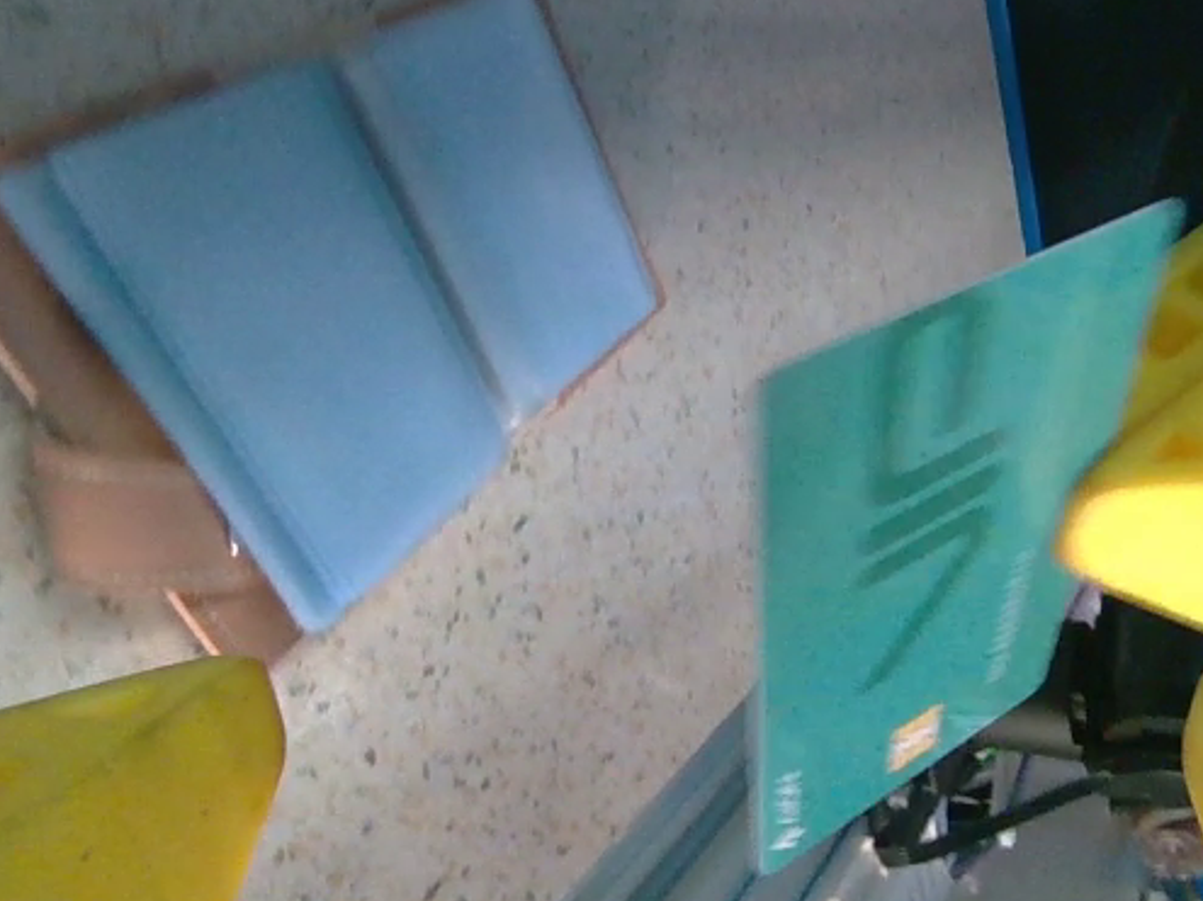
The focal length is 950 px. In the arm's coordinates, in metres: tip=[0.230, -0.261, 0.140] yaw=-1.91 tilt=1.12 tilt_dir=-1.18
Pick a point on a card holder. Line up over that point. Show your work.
Card holder: at (305, 346)
Where the gripper would land: (114, 633)
Offset right in the image ~ 0.023 m
Offset up in the image ~ 0.053 m
Image right, in the arm's axes = (cos(yaw), sin(yaw)) = (cos(-1.91), sin(-1.91)) = (-0.333, -0.943)
Image up, in the arm's axes = (-sin(yaw), cos(yaw)) = (0.943, -0.333)
Move = offset right * image right + offset up * image up = 0.023 * (-0.333, -0.943) + 0.053 * (0.943, -0.333) = (0.042, -0.039) m
Goal = tip + move = (0.230, -0.261) + (0.042, -0.039) = (0.272, -0.300) m
Length of the move = sqrt(0.042**2 + (-0.039)**2) = 0.057 m
Lined up already (within 0.02 m)? 0.057 >= 0.02, so no
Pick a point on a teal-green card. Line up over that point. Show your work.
Teal-green card: at (934, 564)
Where the gripper would land: (114, 633)
Offset right in the image ~ 0.025 m
Offset up in the image ~ 0.014 m
Image right, in the arm's axes = (cos(yaw), sin(yaw)) = (cos(-1.91), sin(-1.91)) = (-0.333, -0.943)
Image up, in the arm's axes = (-sin(yaw), cos(yaw)) = (0.943, -0.333)
Move = offset right * image right + offset up * image up = 0.025 * (-0.333, -0.943) + 0.014 * (0.943, -0.333) = (0.005, -0.028) m
Goal = tip + move = (0.230, -0.261) + (0.005, -0.028) = (0.235, -0.289) m
Length of the move = sqrt(0.005**2 + (-0.028)**2) = 0.028 m
Lined up already (within 0.02 m)? 0.028 >= 0.02, so no
